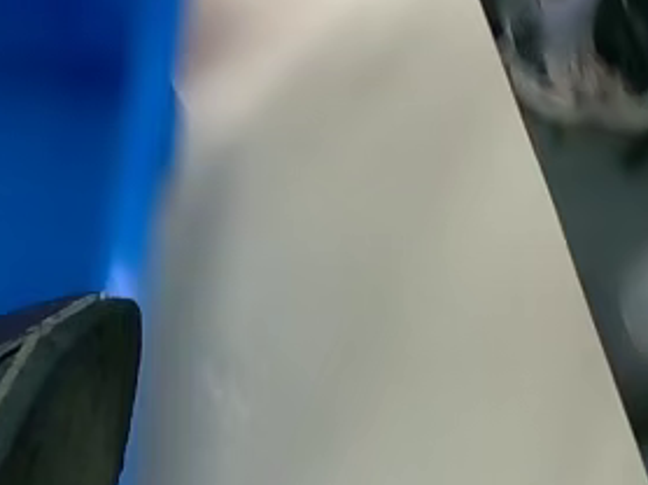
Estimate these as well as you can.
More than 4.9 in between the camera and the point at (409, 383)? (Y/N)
Y

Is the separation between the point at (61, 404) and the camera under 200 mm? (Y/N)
Y

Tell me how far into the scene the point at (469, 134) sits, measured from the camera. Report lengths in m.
That's 0.354 m.

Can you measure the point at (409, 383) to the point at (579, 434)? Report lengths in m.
About 0.054 m apart.

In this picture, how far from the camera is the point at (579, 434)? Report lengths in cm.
The camera is 27.1 cm from the point at (579, 434).

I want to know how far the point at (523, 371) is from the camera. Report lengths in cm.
The point at (523, 371) sits about 28.4 cm away.

